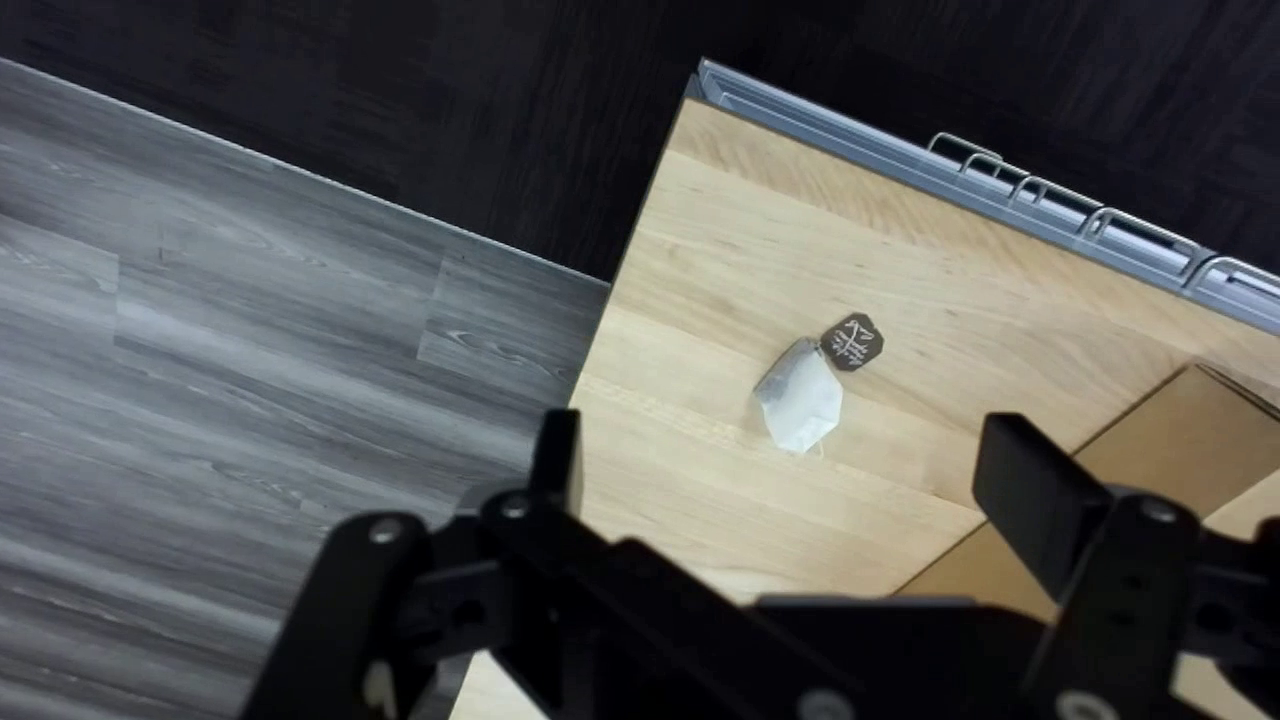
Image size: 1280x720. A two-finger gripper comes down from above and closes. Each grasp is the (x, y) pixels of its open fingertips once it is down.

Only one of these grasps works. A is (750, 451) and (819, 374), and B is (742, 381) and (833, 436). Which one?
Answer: B

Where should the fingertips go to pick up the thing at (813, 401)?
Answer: [[752, 350], [836, 443]]

